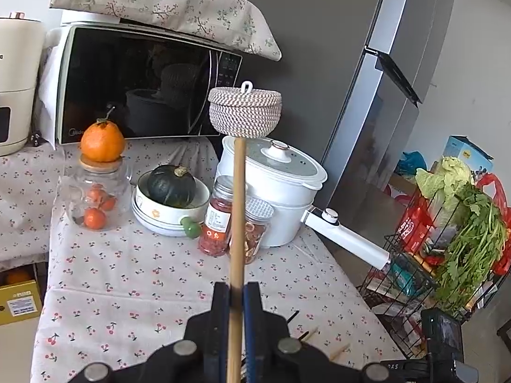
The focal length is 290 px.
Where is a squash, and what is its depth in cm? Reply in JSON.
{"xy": [171, 185], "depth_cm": 52.9}
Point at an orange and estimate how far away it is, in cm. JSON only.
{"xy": [102, 143], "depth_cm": 43.2}
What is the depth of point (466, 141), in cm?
95.1
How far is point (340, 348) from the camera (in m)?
0.42
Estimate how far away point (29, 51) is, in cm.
38.1
